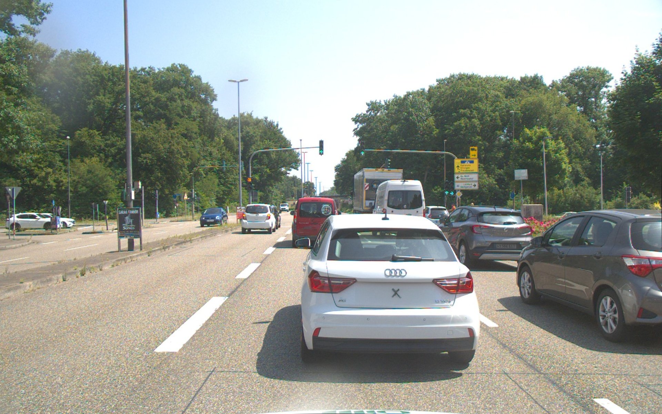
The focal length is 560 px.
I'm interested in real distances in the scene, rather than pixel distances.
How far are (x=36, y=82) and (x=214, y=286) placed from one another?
31.5 m

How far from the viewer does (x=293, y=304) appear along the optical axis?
8768 millimetres

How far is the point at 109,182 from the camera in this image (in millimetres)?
74468

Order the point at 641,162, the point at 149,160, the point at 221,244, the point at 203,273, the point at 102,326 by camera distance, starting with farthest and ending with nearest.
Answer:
1. the point at 149,160
2. the point at 641,162
3. the point at 221,244
4. the point at 203,273
5. the point at 102,326

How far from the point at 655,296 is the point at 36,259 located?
18.4 metres

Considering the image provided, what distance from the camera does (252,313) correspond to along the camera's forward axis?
25.9 ft

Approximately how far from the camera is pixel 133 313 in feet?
25.9

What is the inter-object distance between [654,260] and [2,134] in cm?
3519

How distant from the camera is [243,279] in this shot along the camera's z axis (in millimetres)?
11448

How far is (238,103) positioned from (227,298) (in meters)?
34.2

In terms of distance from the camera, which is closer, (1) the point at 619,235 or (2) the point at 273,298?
(1) the point at 619,235

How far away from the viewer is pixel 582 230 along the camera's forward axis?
7.61m

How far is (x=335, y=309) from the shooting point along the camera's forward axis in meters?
4.86

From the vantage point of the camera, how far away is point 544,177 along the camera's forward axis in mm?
41111

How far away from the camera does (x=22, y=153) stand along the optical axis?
37.6 meters

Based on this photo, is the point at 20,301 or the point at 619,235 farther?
the point at 20,301

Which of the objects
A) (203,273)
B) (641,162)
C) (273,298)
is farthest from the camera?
(641,162)

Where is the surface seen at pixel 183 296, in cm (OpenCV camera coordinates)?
(-255, 147, 932)

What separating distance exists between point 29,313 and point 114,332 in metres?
1.89

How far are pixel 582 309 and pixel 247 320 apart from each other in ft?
14.8

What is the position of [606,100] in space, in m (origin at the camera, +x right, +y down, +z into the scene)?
(12.13, -4.41, 25.02)

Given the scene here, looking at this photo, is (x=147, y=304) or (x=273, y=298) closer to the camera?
(x=147, y=304)

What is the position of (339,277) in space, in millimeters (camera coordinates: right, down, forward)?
(27, 616, 4879)
